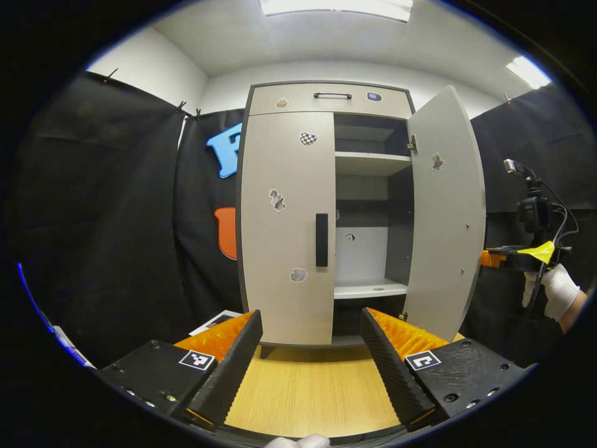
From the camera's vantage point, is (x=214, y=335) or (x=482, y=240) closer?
(x=214, y=335)

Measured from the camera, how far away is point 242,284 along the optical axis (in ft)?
1.77

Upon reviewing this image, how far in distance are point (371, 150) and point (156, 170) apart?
42.02 inches

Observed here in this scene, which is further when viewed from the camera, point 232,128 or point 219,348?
point 232,128

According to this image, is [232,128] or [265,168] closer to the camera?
[265,168]

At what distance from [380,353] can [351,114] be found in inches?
24.85

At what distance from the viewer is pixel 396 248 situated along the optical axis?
68.8 cm

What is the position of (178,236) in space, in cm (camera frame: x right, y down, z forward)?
(-72.2, 7.8, 103.5)

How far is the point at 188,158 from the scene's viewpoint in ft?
3.36

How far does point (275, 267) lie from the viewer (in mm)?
526

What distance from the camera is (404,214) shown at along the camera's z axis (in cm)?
61.9

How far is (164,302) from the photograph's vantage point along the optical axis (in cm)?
83.2

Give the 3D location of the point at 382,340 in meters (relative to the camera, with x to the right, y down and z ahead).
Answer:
(0.048, 0.079, 0.092)

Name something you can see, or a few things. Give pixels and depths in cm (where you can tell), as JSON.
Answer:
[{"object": "shoe cabinet", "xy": [325, 211], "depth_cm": 50.7}, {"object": "wooden table", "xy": [313, 392]}]

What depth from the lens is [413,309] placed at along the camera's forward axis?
18.58 inches

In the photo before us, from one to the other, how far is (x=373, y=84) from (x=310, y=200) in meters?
0.52

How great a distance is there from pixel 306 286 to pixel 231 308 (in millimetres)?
819

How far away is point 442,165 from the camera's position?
352 millimetres
